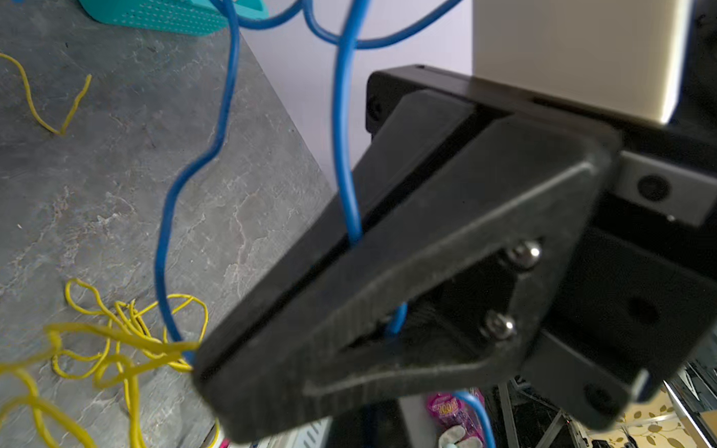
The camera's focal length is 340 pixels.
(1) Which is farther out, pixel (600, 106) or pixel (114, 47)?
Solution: pixel (114, 47)
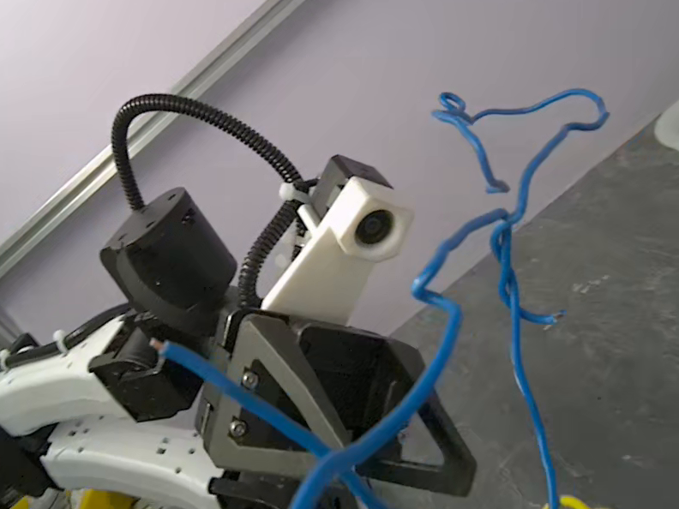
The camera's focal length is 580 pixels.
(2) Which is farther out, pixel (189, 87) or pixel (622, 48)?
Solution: pixel (622, 48)
